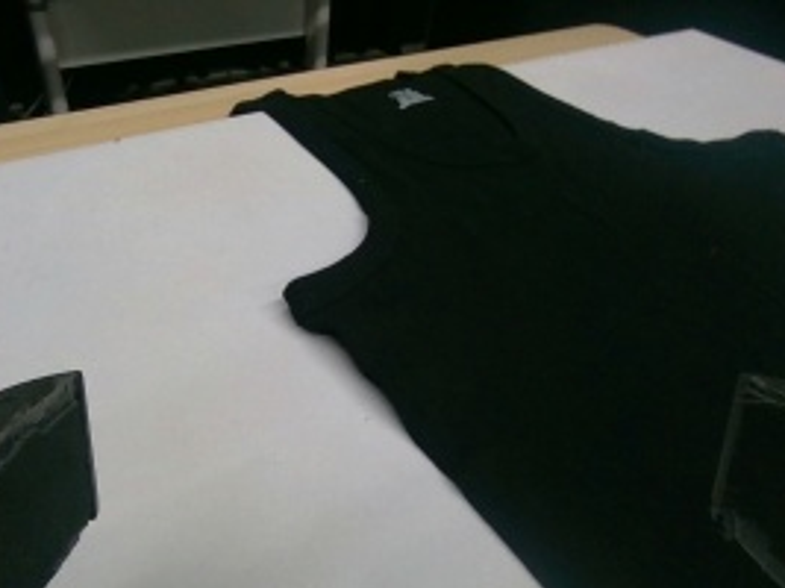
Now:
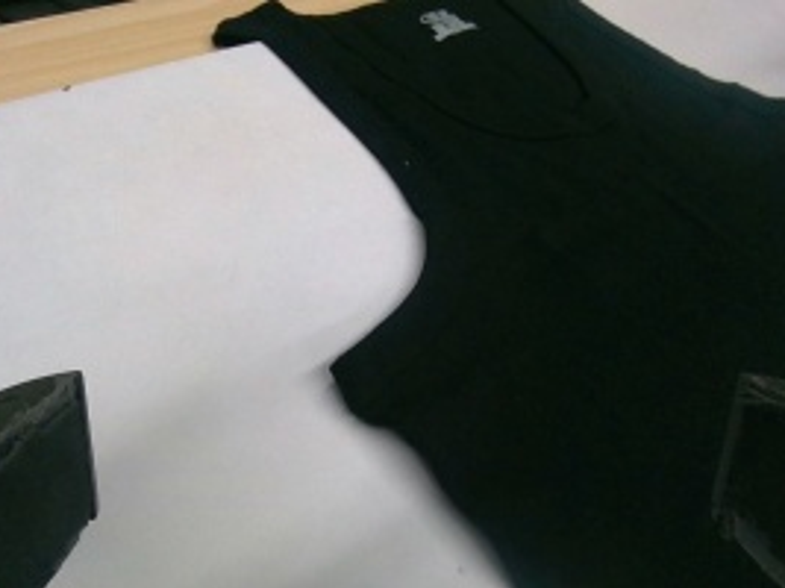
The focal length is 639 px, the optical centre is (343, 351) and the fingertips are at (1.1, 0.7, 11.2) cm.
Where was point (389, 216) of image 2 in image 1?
[344, 211]
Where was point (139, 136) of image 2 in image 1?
[165, 166]
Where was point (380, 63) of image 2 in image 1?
[352, 122]
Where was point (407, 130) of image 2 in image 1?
[365, 161]
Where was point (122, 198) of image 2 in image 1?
[147, 202]
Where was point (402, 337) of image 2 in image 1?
[341, 278]
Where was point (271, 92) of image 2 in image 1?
[266, 140]
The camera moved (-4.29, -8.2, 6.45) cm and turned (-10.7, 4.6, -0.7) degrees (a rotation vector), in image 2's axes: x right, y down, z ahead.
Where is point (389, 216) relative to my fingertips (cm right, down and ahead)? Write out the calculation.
Same point in image 1: (344, 211)
Lens distortion: small
Corrected for the turn = (344, 211) rotated by (10.7, -4.6, 0.7) degrees = (294, 78)
Shift in y = 78 - 216 = -138 px
Pixels from centre = 78 - 351 = -273 px
Depth = (focal length * move down - pixels from centre * move ahead) / shift = (639 * (-8.2) - (-273) * 6.45) / (-138) = (-5239.8 - (-1760.85)) / (-138) = -3478.95 / (-138) = 25.2 cm
Right of the camera = (x - centre x) * depth / focal length = (389 - 343) * 25.2 / 639 = 1.8 cm
Down from the camera = (y - centre y) * depth / focal length = (216 - 351) * 25.2 / 639 = -5.3 cm
Offset = (right, down, depth) - fingertips = (1.8, -5.3, 25.2) - (1.1, 0.7, 11.2) = (0.7, -6.0, 14.0) cm
Would closing now pinch that exact spot? no
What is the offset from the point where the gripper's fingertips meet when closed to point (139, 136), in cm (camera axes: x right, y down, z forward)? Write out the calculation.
Same point in image 1: (165, 166)
Lens distortion: small
Corrected for the turn = (165, 166) rotated by (10.7, -4.6, 0.7) degrees = (95, 17)
Shift in y = 17 - 136 = -119 px
Pixels from centre = 17 - 351 = -334 px
Depth = (focal length * move down - pixels from centre * move ahead) / shift = (639 * (-8.2) - (-334) * 6.45) / (-119) = (-5239.8 - (-2154.3)) / (-119) = -3085.5 / (-119) = 25.9 cm
Right of the camera = (x - centre x) * depth / focal length = (139 - 343) * 25.9 / 639 = -8.3 cm
Down from the camera = (y - centre y) * depth / focal length = (136 - 351) * 25.9 / 639 = -8.7 cm
Offset = (right, down, depth) - fingertips = (-8.3, -8.7, 25.9) - (1.1, 0.7, 11.2) = (-9.4, -9.4, 14.7) cm
Would closing now pinch that exact spot? no
